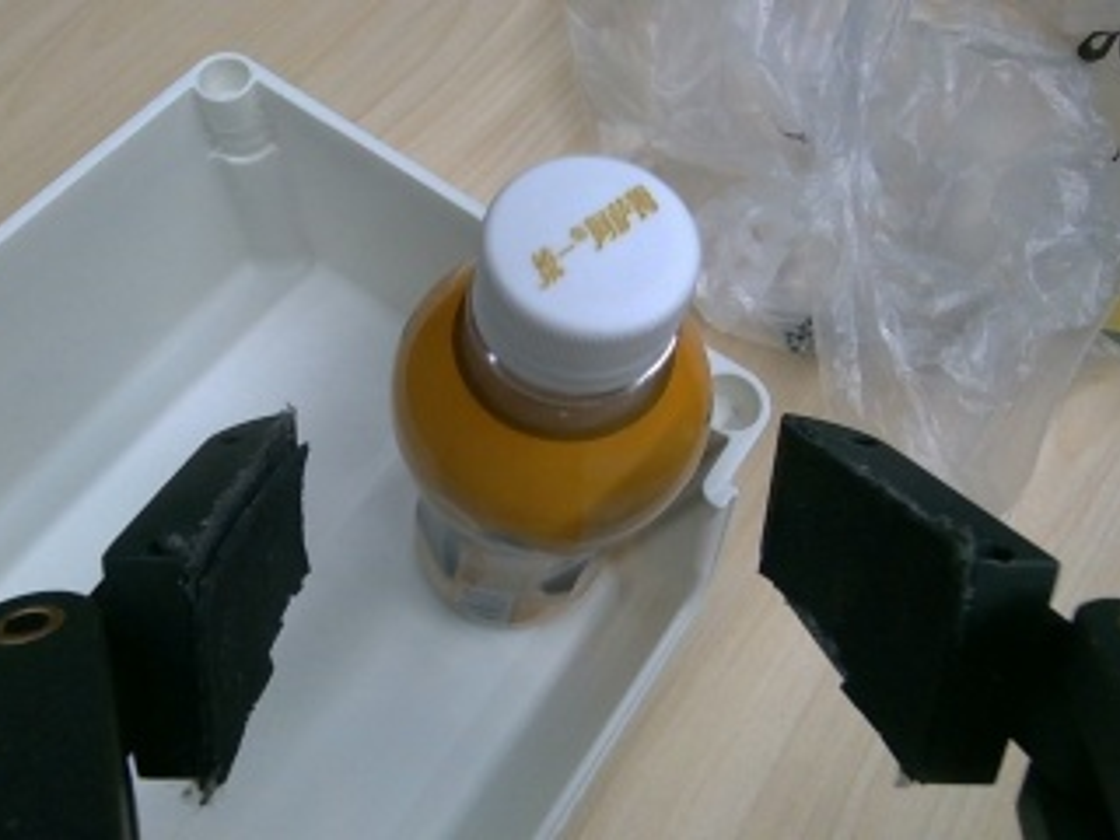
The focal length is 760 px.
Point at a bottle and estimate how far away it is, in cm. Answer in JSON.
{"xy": [554, 376], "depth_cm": 10.4}
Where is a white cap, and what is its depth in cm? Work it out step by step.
Location: (589, 260)
Opposite edges: (556, 388), (613, 161)
Apparent size = sqrt((613 - 556)**2 + (388 - 161)**2) = 234 px
Real size ~ 3.2 cm
Distance from the camera = focal length * real size / apparent size = 760 * 3.2 / 234 = 10.4 cm
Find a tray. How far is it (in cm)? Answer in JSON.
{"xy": [183, 299], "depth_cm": 27.1}
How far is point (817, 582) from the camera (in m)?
0.091
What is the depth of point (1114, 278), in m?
0.229
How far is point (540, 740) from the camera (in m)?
0.228
